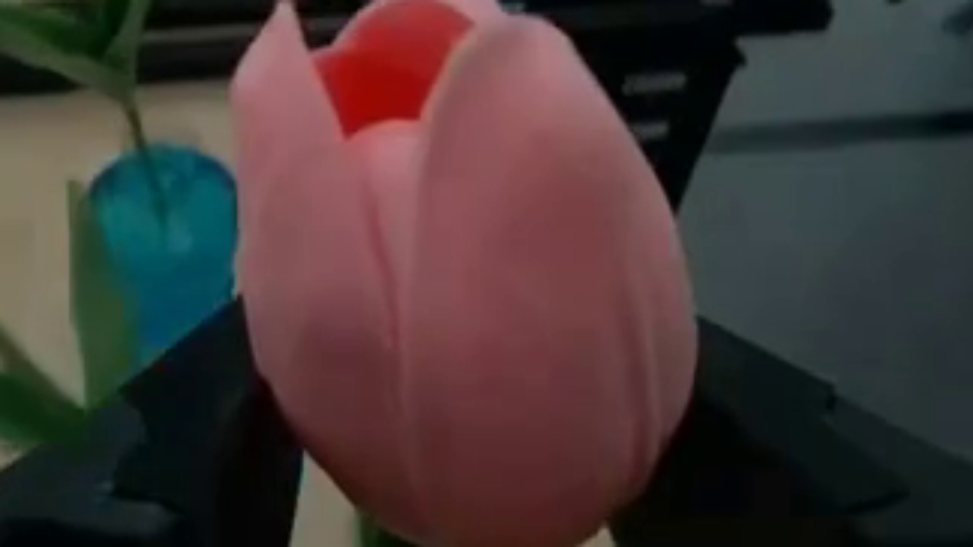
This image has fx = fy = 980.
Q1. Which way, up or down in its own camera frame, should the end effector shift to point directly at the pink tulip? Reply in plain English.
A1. In my own camera frame, to point at the pink tulip I have to go up.

